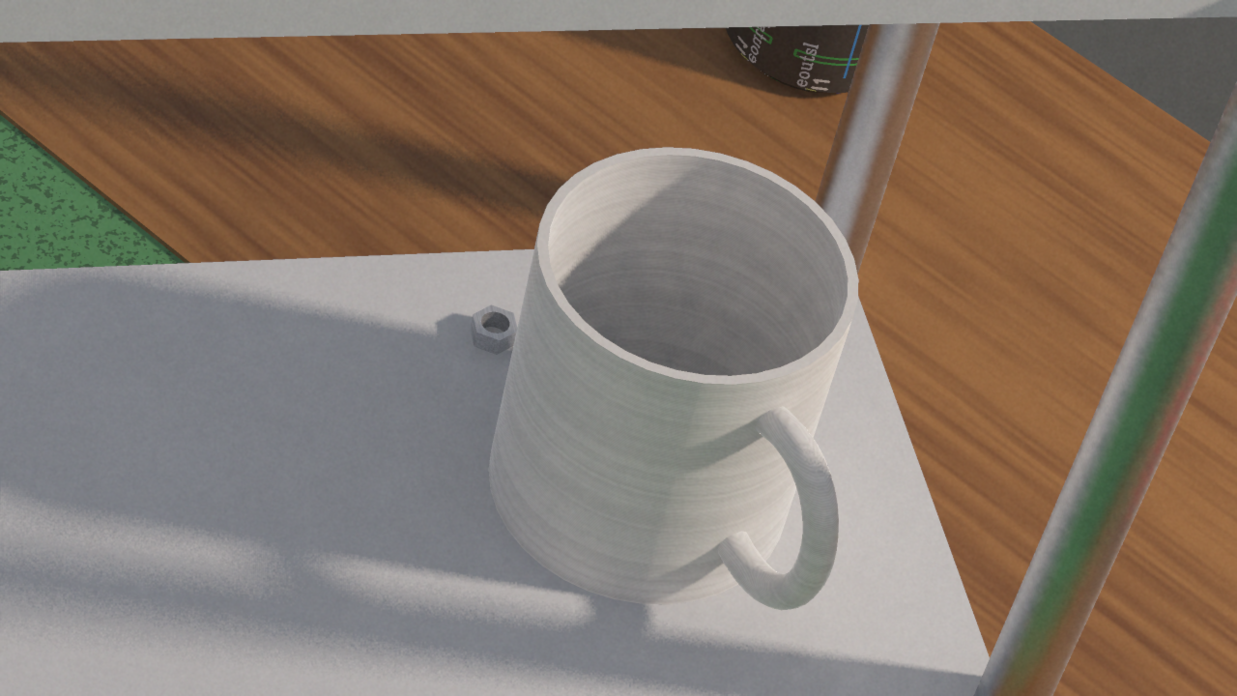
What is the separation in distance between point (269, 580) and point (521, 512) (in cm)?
7.5

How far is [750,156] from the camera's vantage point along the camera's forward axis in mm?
1042

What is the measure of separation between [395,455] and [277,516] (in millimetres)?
43

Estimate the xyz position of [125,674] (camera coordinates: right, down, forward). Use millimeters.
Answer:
(-134, 89, 840)

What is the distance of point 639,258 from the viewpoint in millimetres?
905

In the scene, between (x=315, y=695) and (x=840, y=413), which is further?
(x=840, y=413)

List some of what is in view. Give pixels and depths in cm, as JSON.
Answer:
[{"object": "nut", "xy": [495, 321], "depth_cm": 94.8}]

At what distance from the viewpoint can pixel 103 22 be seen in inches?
24.27

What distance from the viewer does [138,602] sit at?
85.7cm

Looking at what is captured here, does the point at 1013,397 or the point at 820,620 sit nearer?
the point at 820,620

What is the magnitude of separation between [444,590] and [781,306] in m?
0.128

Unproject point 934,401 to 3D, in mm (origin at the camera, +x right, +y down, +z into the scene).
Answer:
(100, 17, 979)

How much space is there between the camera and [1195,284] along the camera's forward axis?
0.743 meters

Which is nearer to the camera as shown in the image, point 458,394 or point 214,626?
point 214,626

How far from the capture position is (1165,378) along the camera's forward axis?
0.766 m

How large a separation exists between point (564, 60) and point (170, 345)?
20.3 cm

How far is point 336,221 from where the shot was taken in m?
0.988

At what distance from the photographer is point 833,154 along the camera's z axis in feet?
3.191
